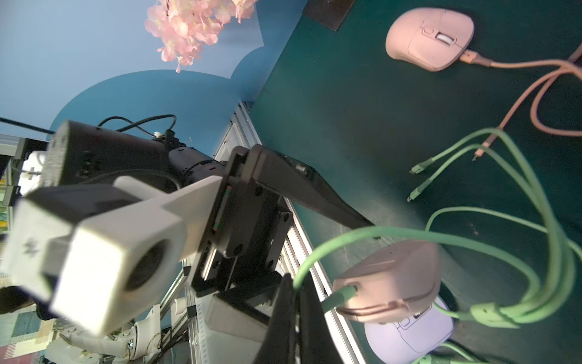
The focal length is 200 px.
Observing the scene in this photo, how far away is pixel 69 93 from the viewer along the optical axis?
1.554 feet

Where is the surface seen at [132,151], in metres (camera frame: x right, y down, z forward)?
(-0.126, -0.014, 0.161)

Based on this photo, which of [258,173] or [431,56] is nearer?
[258,173]

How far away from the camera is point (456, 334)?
0.215 metres

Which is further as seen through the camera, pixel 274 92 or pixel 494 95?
pixel 274 92

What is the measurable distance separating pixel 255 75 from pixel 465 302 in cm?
62.7

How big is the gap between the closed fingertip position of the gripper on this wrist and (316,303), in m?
0.025

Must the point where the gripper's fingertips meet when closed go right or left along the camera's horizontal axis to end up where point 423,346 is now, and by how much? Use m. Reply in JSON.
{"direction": "right", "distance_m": 0.135}

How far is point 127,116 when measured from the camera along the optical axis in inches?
21.84

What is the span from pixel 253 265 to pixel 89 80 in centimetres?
60.2

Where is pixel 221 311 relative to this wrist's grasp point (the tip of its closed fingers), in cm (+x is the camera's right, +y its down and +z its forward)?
(-4.2, 2.8, 2.5)

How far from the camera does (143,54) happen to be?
18.70 inches

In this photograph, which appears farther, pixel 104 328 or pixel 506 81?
pixel 506 81

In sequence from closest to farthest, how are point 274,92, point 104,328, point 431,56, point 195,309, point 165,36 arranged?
point 104,328 < point 431,56 < point 165,36 < point 274,92 < point 195,309

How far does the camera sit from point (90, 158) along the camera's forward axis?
143mm

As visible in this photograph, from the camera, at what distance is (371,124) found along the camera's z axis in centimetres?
31.9

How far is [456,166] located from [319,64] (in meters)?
0.303

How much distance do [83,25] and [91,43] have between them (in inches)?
1.21

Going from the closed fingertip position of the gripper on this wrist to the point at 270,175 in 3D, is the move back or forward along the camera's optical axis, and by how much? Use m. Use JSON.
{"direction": "forward", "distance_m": 0.026}

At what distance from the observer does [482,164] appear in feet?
0.723

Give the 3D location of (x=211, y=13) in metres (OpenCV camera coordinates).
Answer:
(-0.127, -0.231, 0.322)

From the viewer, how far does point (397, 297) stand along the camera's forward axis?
10.4 centimetres

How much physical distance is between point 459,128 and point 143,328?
1.141 meters

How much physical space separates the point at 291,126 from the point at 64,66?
19.85 inches

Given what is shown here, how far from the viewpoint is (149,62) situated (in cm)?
49.0

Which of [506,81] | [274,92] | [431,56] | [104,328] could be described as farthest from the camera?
[274,92]

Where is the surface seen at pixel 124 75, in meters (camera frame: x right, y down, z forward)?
(-0.403, -0.212, 0.489)
